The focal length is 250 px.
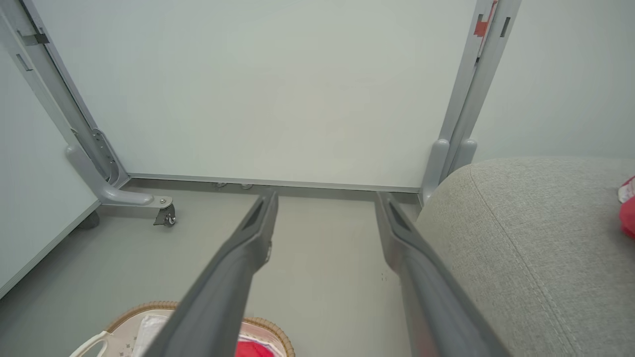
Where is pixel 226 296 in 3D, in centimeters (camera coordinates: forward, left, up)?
(6.7, 2.5, -3.3)

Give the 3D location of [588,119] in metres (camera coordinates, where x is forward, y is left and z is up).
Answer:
(0.529, -0.619, 0.132)

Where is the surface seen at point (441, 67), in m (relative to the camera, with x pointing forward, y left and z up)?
(0.505, -0.260, 0.231)

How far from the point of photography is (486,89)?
0.523 meters

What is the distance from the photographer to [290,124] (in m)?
0.617

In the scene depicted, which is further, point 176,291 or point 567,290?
point 176,291

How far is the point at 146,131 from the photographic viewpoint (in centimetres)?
67.3

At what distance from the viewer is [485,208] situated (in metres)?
0.290

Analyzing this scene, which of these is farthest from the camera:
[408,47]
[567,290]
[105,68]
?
[105,68]

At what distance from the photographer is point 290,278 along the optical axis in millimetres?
562

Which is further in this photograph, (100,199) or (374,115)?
(100,199)

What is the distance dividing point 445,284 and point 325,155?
60.1cm

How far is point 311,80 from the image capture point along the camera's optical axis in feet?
1.794

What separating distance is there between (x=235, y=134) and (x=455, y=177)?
0.525 metres

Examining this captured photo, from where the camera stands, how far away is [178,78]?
0.571 metres

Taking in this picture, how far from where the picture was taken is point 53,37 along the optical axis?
0.535 metres

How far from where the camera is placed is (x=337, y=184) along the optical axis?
712 mm

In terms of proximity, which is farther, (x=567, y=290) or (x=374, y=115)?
(x=374, y=115)

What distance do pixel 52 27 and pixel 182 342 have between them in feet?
2.763

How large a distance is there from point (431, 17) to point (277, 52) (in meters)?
0.312

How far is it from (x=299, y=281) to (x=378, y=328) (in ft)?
0.621

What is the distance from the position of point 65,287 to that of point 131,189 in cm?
36.2

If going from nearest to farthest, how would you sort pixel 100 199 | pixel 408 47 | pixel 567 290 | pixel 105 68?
pixel 567 290
pixel 408 47
pixel 105 68
pixel 100 199
